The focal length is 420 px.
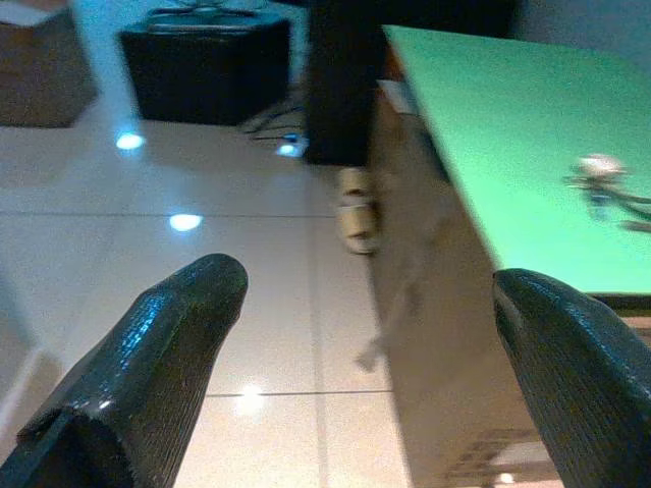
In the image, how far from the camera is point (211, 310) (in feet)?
0.275

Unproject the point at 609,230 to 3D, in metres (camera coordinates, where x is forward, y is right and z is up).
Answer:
(0.401, 0.277, 0.013)

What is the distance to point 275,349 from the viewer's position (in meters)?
0.904

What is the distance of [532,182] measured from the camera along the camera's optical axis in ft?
1.455

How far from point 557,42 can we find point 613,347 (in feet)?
3.525

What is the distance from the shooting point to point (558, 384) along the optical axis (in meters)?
0.073

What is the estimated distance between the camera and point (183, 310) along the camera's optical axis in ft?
0.239

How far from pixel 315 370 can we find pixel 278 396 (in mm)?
94

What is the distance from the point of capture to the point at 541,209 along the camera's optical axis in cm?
41.4

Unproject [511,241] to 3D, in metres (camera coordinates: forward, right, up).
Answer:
(0.377, 0.170, 0.002)

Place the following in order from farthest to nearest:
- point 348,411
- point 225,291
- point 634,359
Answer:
point 348,411 → point 225,291 → point 634,359

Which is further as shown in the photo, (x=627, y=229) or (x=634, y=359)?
(x=627, y=229)

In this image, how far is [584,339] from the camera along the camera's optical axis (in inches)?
2.74

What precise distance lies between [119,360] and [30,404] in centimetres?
89.9

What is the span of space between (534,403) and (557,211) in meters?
0.389

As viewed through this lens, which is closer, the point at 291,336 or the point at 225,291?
the point at 225,291

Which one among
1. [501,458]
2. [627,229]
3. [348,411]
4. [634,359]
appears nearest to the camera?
[634,359]

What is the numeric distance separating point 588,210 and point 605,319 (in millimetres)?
413

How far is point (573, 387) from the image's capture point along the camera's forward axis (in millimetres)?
69

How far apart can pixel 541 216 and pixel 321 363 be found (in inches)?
23.82

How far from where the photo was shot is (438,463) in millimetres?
630

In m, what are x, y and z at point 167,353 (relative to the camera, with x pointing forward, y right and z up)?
(0.067, -0.025, -0.018)

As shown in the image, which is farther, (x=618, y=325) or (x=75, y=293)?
(x=75, y=293)
